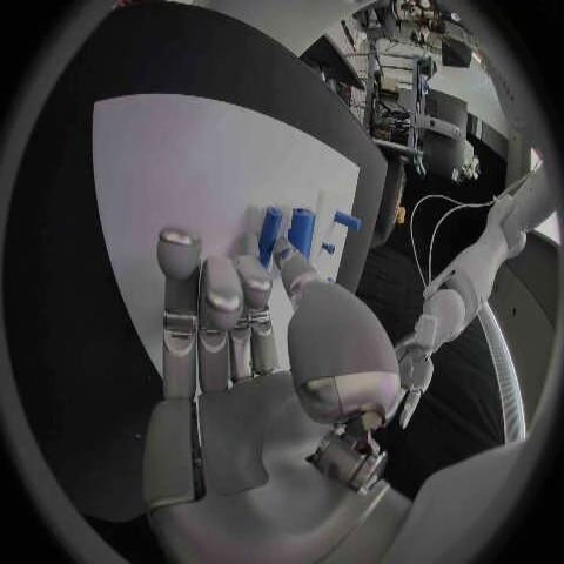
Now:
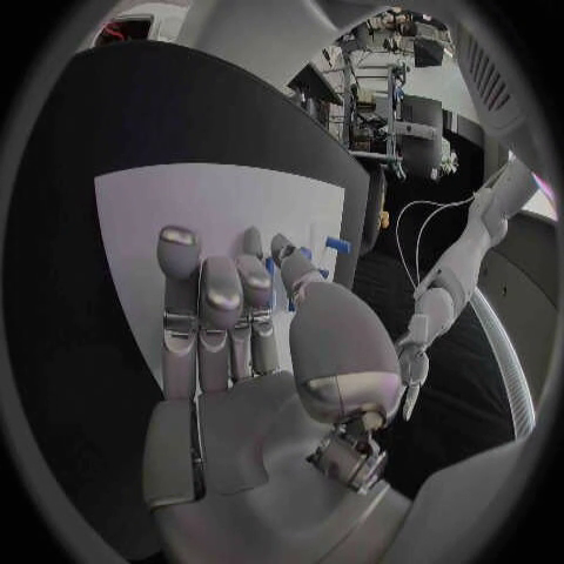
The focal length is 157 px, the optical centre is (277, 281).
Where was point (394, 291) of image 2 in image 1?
[403, 290]
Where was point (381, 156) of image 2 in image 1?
[401, 148]
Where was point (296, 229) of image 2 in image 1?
[303, 194]
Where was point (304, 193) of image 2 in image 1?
[314, 157]
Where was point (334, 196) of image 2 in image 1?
[347, 171]
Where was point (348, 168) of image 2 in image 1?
[365, 146]
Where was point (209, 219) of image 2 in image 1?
[204, 162]
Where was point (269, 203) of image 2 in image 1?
[273, 158]
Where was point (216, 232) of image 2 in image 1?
[211, 177]
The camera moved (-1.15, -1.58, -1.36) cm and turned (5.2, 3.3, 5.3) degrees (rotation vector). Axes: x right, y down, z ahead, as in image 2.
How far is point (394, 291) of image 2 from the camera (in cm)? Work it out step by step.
Same point in image 1: (403, 290)
Lens distortion: too large to triangulate
Depth ≈ 180.2 cm
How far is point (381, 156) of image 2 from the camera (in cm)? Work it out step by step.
Same point in image 1: (401, 148)
Lens distortion: too large to triangulate
Depth ≈ 85.3 cm
